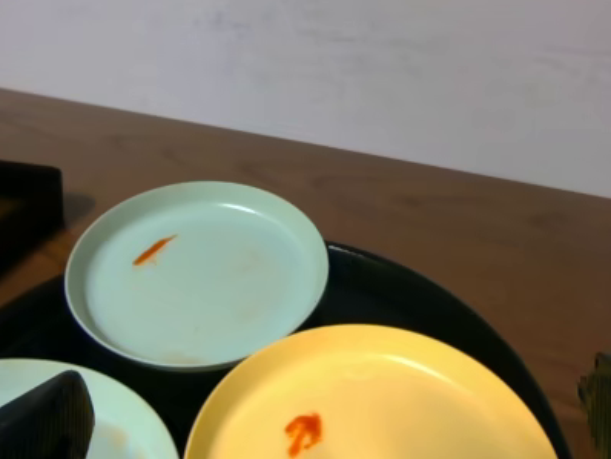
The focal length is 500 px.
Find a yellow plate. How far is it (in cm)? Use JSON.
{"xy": [432, 435], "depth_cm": 27.6}
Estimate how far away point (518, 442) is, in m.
0.266
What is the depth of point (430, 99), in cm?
58.3
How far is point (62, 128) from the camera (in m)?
0.682
